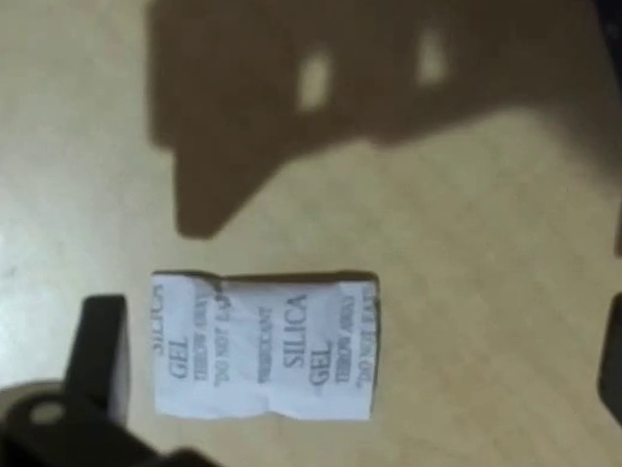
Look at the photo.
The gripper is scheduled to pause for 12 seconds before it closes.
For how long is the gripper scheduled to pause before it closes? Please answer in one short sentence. The gripper is scheduled to pause for 12 seconds.
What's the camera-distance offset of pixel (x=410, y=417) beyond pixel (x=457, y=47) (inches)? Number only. 1.1
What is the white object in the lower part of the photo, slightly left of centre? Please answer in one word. Packet
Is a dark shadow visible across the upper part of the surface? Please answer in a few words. Yes, a shadow is visible.
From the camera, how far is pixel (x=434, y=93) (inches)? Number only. 7.1
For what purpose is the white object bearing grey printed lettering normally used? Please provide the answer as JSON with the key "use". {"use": "absorbing moisture"}
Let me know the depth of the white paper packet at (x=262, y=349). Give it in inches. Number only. 7.7
